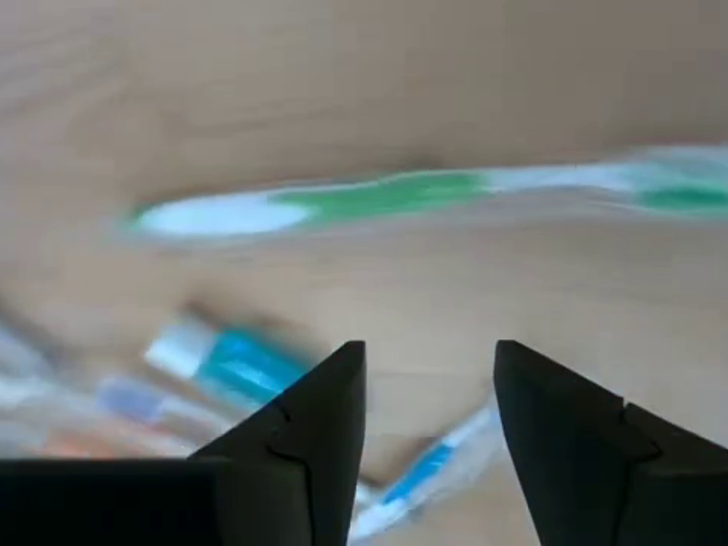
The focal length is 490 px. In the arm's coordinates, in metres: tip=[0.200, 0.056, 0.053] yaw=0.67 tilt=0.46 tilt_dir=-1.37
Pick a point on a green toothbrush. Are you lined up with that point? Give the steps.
Green toothbrush: pixel (716, 182)
Where the gripper would land: (458, 211)
Offset right in the image ≈ 0.066 m
Offset up in the image ≈ 0.018 m
Image right, in the arm's axes = (cos(yaw), sin(yaw)) = (cos(0.67), sin(0.67)) = (0.784, 0.621)
Image up, in the arm's axes = (-sin(yaw), cos(yaw)) = (-0.621, 0.784)
Move = offset right * image right + offset up * image up = 0.066 * (0.784, 0.621) + 0.018 * (-0.621, 0.784) = (0.041, 0.055) m
Goal = tip + move = (0.200, 0.056) + (0.041, 0.055) = (0.241, 0.111) m
Distance to move = sqrt(0.041^2 + 0.055^2) = 0.069 m
Lined up (within 0.02 m)? 0.069 >= 0.02, so no
